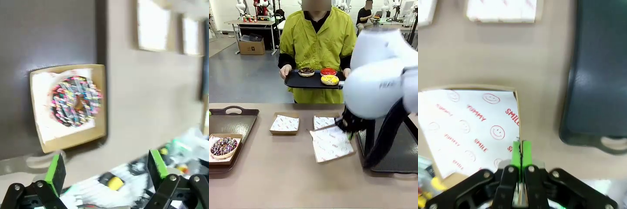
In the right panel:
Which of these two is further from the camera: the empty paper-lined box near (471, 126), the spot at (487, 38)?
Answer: The spot at (487, 38), by depth.
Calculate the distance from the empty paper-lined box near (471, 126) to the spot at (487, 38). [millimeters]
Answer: The distance is about 186 millimeters.
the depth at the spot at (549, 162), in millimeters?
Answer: Estimated at 334 millimeters.
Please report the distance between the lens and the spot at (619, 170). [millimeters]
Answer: The depth is 340 millimeters.
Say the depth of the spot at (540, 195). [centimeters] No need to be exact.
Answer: 8 centimeters, roughly.
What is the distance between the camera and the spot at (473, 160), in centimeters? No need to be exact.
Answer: Roughly 17 centimeters from the viewpoint.
